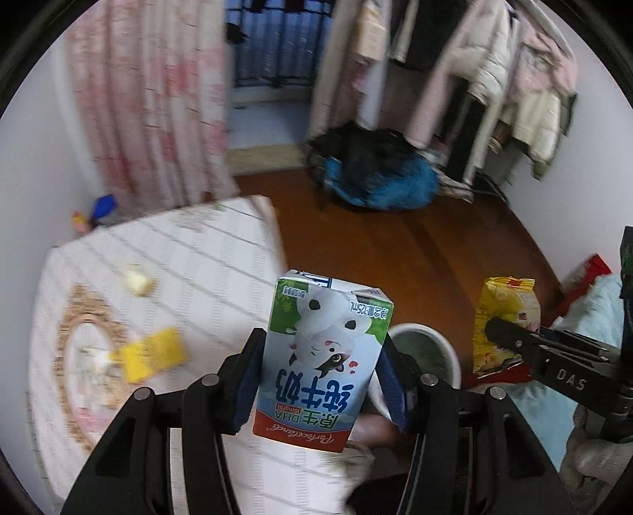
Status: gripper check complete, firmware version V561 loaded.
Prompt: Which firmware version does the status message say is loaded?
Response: The loaded firmware version is V561.

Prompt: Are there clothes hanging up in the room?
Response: Yes, on the right

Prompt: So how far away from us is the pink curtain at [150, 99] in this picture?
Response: 551mm

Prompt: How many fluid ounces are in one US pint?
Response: There are 16 US fluid ounces in one US pint.

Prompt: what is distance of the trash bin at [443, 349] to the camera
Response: 536mm

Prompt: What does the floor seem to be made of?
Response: Wood, by the look of it

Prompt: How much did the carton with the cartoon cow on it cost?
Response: Can't tell from the photo

